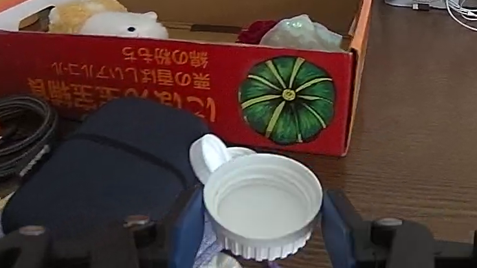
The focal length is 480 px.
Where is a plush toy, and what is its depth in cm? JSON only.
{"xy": [101, 21], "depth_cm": 41.3}
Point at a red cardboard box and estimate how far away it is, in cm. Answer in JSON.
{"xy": [260, 97], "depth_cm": 29.4}
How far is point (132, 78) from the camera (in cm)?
31.0
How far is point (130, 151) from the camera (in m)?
0.231
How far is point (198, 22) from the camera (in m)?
0.530
